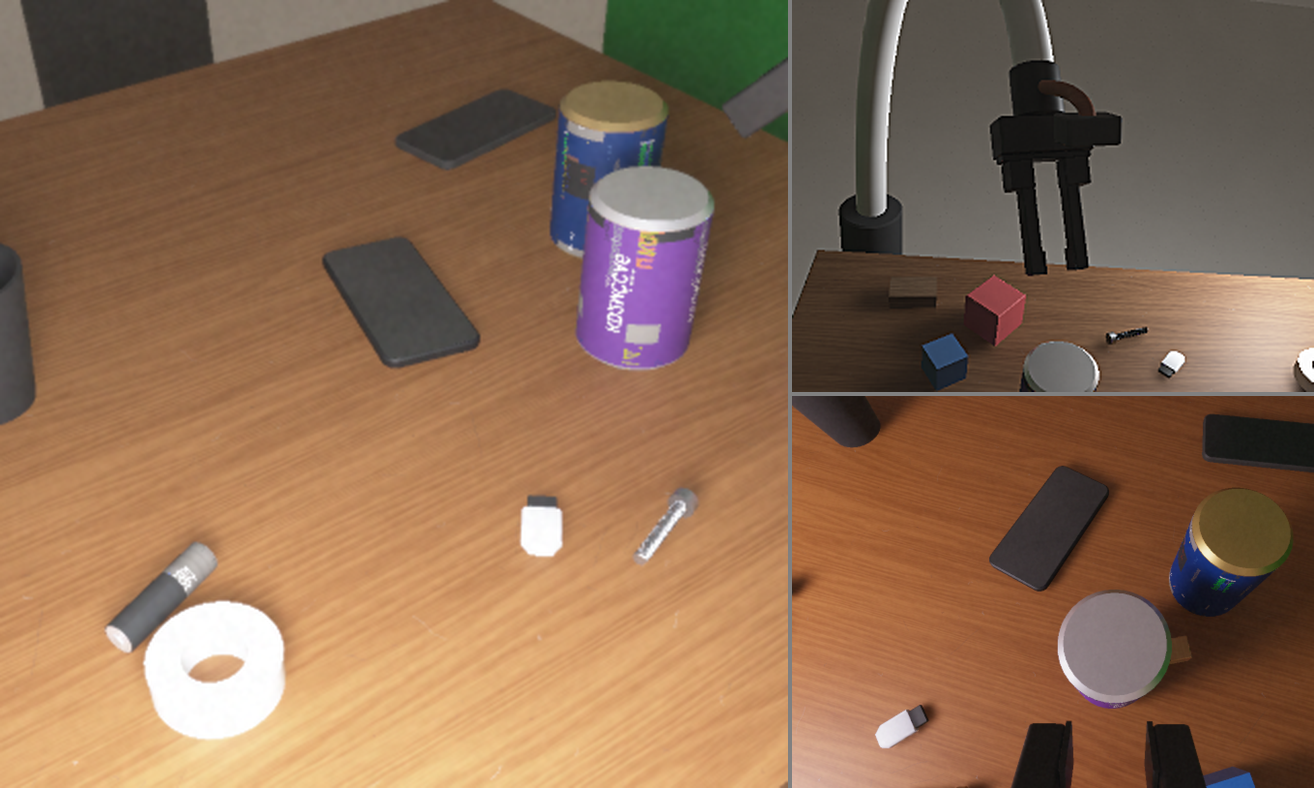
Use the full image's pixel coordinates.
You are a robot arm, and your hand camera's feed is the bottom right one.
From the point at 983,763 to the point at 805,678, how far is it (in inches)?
7.24

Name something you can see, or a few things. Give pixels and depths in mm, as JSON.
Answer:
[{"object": "can", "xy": [1114, 647], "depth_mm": 219}, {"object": "plug", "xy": [901, 727], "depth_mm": 325}, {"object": "phone", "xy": [1049, 528], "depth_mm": 373}]

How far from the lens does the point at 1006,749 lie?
1.026 ft

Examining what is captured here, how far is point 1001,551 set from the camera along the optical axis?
0.371 m

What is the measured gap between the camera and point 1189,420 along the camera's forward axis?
1.340 feet

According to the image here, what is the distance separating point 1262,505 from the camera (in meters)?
0.238

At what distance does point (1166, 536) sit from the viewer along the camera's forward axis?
1.180 ft

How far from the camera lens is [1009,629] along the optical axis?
35.0 centimetres

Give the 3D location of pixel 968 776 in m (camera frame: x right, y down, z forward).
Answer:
(-0.067, 0.154, 0.310)

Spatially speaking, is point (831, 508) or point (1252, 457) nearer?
point (1252, 457)

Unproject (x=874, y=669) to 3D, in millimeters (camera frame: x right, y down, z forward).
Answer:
(-159, 70, 356)

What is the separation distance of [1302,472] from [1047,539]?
30.3 centimetres

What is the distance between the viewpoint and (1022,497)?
40.1 centimetres

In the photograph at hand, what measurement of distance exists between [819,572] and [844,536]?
0.044 meters

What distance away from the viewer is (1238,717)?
0.950 feet

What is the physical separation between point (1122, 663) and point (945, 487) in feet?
1.004
